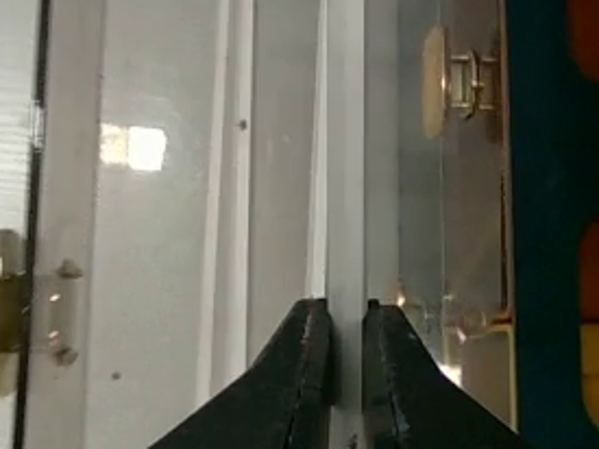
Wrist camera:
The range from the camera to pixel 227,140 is 16.0 inches.
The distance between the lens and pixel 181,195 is 15.8 inches.
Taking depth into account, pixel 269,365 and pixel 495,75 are 7.5 inches apart.
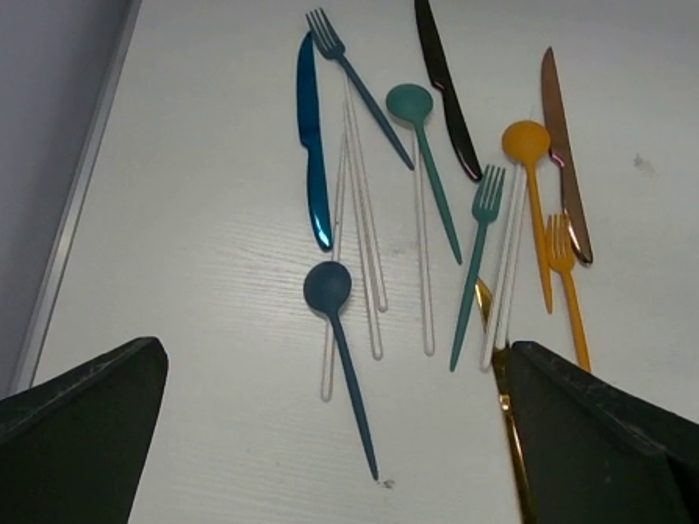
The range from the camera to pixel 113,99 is 22.0 inches.
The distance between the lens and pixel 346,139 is 21.4 inches.
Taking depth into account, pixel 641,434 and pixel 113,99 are 22.3 inches apart.
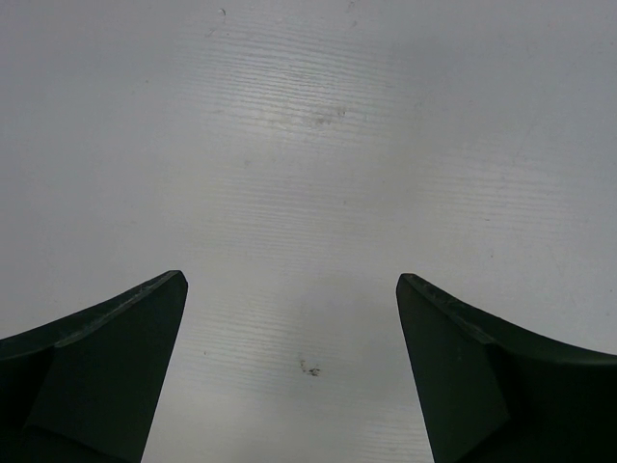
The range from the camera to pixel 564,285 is 10.5 inches.
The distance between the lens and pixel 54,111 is 10.8 inches.
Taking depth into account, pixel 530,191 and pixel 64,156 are 13.3 inches apart.
